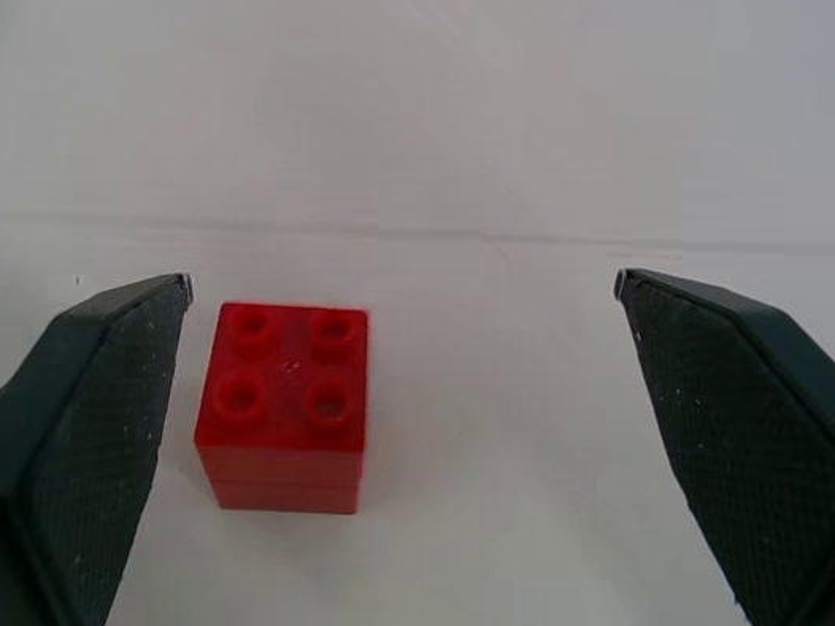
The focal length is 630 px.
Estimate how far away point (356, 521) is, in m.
0.137
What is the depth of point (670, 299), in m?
0.087
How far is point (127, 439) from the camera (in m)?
0.076
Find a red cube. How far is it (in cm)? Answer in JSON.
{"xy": [288, 405], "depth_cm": 12.0}
